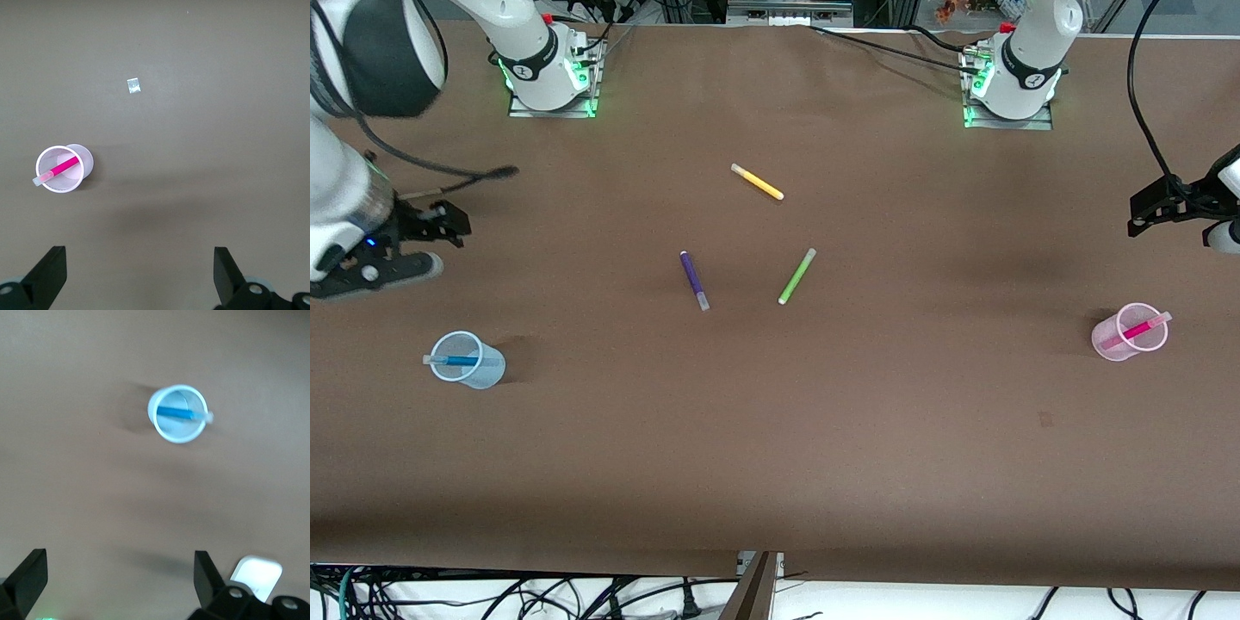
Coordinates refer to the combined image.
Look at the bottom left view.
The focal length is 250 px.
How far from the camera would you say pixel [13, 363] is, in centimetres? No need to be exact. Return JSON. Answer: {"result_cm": 42}
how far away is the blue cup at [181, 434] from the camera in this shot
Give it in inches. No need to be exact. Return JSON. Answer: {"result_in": 18}
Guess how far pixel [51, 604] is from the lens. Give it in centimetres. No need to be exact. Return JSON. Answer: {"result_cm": 58}
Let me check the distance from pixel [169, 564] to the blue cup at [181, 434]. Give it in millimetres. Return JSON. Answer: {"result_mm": 335}
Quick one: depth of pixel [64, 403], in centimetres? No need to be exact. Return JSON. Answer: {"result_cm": 45}
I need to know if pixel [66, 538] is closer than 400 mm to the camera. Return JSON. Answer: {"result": false}
